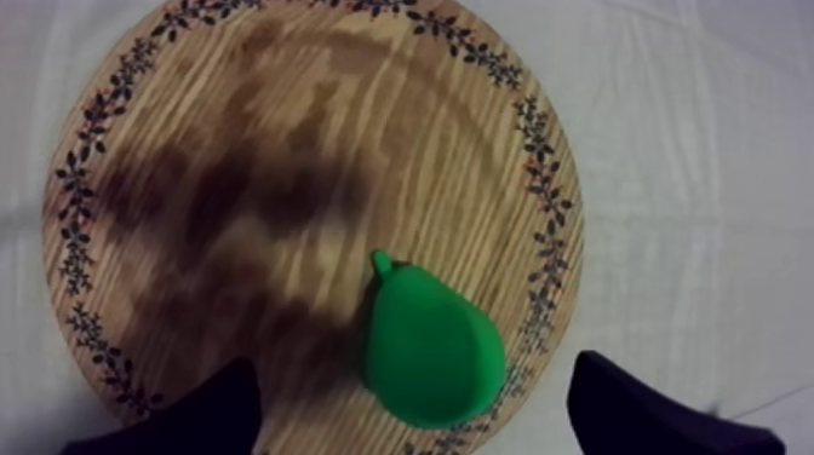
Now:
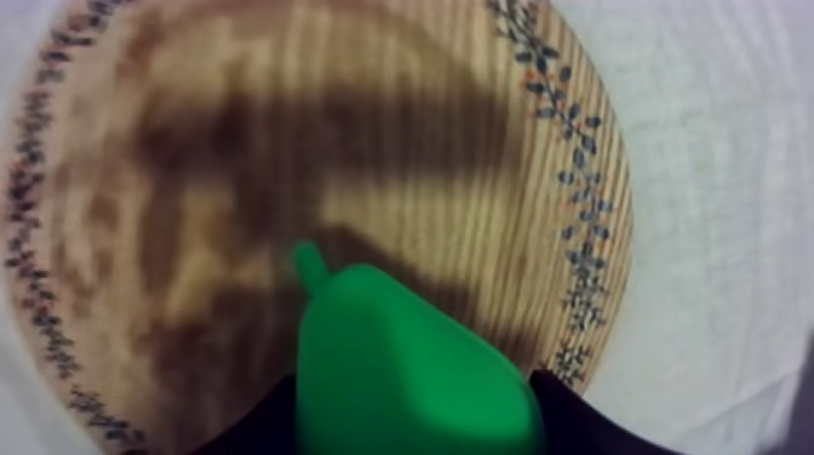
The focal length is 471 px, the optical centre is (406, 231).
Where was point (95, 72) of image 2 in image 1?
[206, 46]
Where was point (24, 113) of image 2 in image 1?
[131, 53]
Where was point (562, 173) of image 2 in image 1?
[537, 234]
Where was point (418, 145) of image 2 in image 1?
[442, 188]
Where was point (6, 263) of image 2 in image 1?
[57, 173]
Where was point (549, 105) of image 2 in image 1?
[539, 185]
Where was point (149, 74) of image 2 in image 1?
[253, 67]
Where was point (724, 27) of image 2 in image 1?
[673, 161]
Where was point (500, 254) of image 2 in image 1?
[480, 282]
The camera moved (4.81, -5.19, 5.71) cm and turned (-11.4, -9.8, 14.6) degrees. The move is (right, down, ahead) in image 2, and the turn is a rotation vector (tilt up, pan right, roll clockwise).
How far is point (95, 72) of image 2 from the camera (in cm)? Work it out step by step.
Match in image 1: (206, 46)
Lens distortion: too large to triangulate
Estimated depth ≈ 19.1 cm
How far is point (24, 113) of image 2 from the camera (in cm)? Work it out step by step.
Match in image 1: (131, 53)
Lens distortion: too large to triangulate
Estimated depth ≈ 19.0 cm
